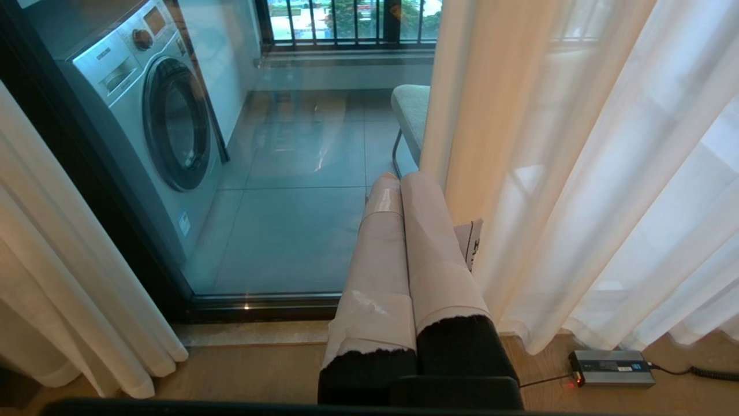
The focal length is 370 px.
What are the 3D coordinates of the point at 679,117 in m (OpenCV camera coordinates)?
(0.512, -0.159, 0.613)

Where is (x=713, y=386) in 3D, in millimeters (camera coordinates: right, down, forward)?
(1080, 543, 1175)

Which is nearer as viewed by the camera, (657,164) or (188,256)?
(657,164)

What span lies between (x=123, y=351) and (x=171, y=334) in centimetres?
14.1

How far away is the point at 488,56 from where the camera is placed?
47.0cm

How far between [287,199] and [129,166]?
0.387 metres

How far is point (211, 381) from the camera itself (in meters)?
1.178

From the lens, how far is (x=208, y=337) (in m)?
1.272

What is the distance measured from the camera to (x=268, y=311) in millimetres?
1293

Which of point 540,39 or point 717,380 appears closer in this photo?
point 540,39

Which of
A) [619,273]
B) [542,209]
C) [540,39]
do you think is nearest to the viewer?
[540,39]

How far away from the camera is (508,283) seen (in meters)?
0.895

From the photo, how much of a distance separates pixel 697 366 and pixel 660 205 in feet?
2.533

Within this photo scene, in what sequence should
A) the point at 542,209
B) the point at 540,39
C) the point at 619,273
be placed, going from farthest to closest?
1. the point at 619,273
2. the point at 542,209
3. the point at 540,39

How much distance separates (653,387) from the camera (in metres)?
1.178

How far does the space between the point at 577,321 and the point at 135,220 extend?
1.380 meters

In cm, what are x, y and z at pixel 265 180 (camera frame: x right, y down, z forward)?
(-29.0, -8.9, 102.9)

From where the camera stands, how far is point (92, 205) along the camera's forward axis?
889 millimetres

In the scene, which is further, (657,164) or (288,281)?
(288,281)

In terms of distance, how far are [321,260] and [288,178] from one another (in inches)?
11.07

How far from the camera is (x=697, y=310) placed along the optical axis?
115.2 cm

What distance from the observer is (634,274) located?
3.229 feet

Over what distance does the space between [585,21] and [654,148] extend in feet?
1.014
